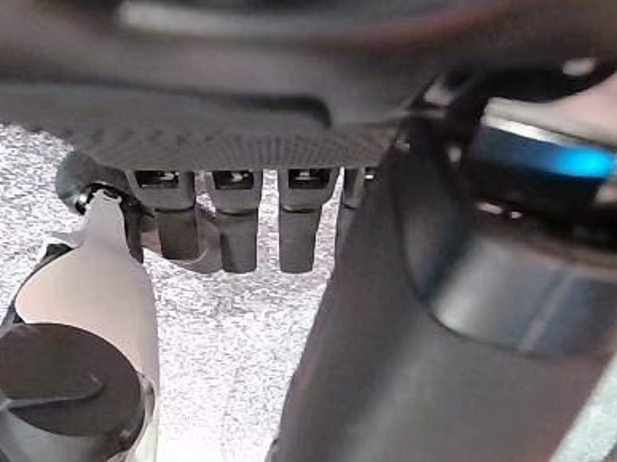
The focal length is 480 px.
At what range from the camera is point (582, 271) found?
39 millimetres

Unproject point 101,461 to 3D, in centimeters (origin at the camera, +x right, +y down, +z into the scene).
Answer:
(-9.3, 10.3, 19.8)

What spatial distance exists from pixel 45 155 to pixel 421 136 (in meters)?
0.553

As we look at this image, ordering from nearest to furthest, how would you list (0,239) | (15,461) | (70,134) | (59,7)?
(59,7) < (70,134) < (15,461) < (0,239)

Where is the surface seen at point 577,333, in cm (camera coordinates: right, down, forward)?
(2.1, 0.8, 4.0)

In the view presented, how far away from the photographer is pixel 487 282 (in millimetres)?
41

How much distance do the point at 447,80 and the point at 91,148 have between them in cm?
6.1

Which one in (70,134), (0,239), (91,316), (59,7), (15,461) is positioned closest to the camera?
(59,7)

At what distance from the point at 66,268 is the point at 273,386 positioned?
39.3 cm

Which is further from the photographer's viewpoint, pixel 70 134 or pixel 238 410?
pixel 238 410

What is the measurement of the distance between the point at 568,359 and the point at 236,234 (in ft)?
0.538

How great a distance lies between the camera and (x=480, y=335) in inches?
1.64

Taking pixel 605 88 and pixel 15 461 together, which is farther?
pixel 15 461

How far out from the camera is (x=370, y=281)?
5.2cm

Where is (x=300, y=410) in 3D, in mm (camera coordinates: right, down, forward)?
(-1, 24, 63)

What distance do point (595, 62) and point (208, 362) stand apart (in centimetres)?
61.5

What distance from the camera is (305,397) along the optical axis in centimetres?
6.3

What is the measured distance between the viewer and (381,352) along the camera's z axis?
0.049 meters

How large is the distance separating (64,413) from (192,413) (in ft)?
1.582

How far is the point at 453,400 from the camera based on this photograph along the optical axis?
4.5cm

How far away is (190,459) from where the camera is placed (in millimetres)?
670

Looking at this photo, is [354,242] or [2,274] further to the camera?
[2,274]

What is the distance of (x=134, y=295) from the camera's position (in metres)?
0.322
